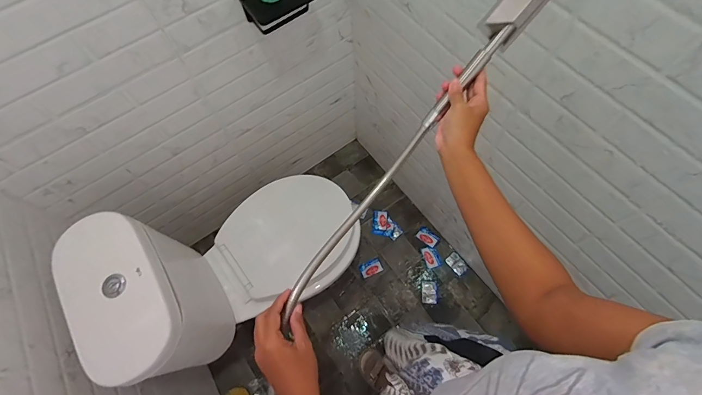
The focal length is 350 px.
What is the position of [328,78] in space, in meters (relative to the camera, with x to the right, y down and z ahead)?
(-0.080, -0.421, 1.248)

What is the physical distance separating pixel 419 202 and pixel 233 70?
0.891 m

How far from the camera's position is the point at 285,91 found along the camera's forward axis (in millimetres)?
1175

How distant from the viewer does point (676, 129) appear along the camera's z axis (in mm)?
516

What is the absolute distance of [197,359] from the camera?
85.0 cm

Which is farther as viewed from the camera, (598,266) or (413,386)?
(598,266)

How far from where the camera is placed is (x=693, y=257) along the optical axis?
610 millimetres

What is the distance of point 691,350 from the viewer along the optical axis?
230mm

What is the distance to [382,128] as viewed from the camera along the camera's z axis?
4.451 feet

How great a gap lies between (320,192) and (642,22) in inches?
34.21

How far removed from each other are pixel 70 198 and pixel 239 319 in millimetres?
559

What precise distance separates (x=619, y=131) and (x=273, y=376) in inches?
25.50

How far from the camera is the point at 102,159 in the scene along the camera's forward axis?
0.931 metres

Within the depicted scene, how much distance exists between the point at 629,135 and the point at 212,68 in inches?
35.85

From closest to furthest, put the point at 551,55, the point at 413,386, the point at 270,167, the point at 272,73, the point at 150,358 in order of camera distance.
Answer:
the point at 413,386
the point at 551,55
the point at 150,358
the point at 272,73
the point at 270,167

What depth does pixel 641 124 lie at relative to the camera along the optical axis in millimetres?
552

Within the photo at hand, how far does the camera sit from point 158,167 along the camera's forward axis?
1.080 meters

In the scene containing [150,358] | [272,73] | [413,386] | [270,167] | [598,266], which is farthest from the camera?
[270,167]

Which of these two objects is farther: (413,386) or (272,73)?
(272,73)

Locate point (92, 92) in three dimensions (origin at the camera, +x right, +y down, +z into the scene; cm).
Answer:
(-57.4, -23.3, 78.7)

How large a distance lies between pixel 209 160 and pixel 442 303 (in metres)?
1.015

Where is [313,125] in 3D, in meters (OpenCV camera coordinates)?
(-0.152, -0.288, 1.424)

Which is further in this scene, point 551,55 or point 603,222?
point 603,222
